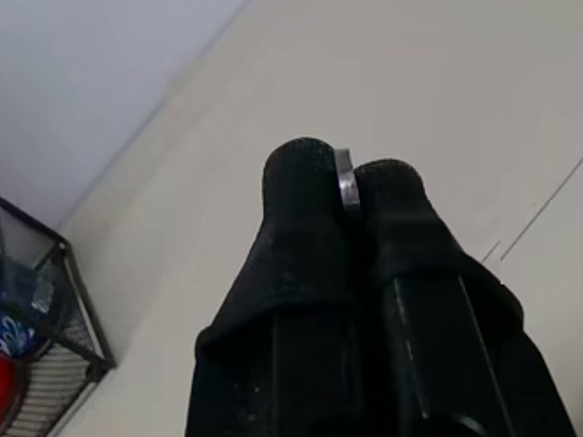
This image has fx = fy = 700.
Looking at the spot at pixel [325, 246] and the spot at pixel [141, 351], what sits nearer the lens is the spot at pixel [325, 246].
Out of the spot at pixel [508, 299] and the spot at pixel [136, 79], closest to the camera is the spot at pixel [508, 299].
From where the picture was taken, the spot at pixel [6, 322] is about 44cm away.
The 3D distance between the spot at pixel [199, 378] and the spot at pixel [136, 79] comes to 53cm.
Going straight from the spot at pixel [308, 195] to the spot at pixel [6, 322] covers 41cm.
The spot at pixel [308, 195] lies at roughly 8cm from the camera.
